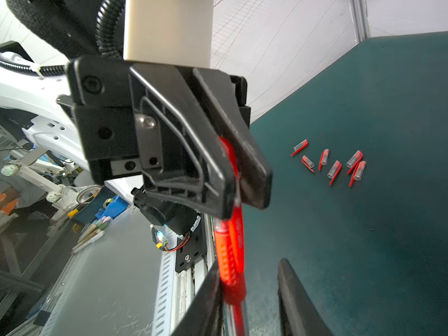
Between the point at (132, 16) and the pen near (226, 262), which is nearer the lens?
The pen near (226, 262), by the look of it.
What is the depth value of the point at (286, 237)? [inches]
11.8 inches or so.
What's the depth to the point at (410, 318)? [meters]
That's 0.165 meters.
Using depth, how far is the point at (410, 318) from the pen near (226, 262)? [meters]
Roughly 0.227 meters in a straight line.
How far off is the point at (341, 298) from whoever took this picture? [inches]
Roughly 8.2 inches.
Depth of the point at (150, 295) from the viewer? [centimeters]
The camera is 39.3 centimeters from the point at (150, 295).
